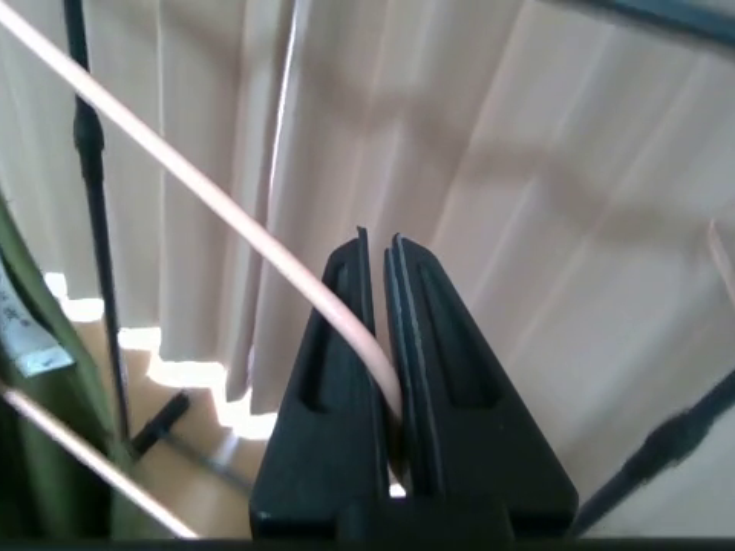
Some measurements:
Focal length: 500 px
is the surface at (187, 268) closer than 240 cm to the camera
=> yes
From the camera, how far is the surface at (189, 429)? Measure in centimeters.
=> around 110.2 cm
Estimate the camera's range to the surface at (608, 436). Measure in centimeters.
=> around 91.1 cm
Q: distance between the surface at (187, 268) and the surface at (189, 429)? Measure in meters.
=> around 0.389 m
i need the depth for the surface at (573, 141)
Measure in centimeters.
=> around 60.8 cm
